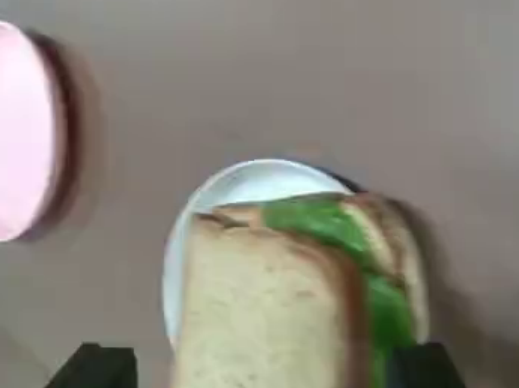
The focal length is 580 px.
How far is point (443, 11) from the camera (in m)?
0.303
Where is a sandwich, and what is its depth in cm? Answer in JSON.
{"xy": [304, 287], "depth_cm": 26.0}
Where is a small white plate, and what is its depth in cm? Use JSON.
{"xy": [257, 181], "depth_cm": 36.4}
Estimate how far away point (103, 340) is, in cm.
48.0
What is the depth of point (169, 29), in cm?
42.3
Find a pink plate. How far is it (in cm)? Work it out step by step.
Position in the image: (0, 107)
Edge pixels: (2, 21), (2, 241)
Size in pixels = 241 - 21 = 220 px
Real size ≈ 19.6 cm
Depth = focal length × real size / size in pixels = 580 × 19.6 / 220 = 51.7 cm
